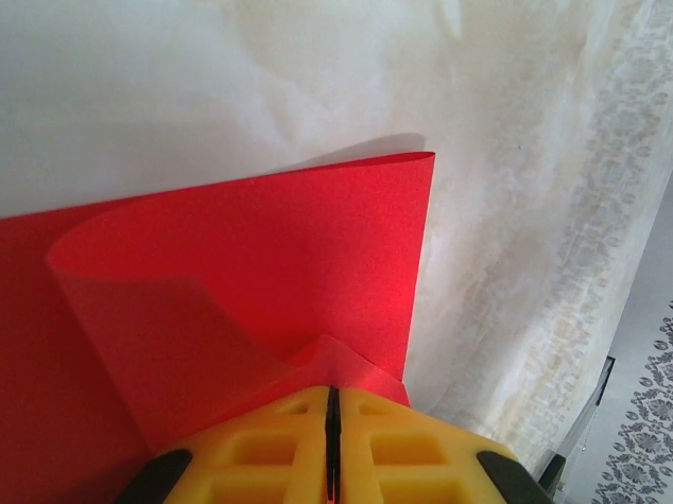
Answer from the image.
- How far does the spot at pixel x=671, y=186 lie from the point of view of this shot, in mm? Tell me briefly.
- Roughly 497 millimetres.
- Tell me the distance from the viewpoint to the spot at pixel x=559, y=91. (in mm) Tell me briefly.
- Approximately 143 millimetres.
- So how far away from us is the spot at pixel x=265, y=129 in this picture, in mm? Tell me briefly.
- 62 millimetres, roughly.
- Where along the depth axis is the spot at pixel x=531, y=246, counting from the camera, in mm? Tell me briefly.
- I'd estimate 170 millimetres.
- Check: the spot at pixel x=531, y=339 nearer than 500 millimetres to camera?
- yes
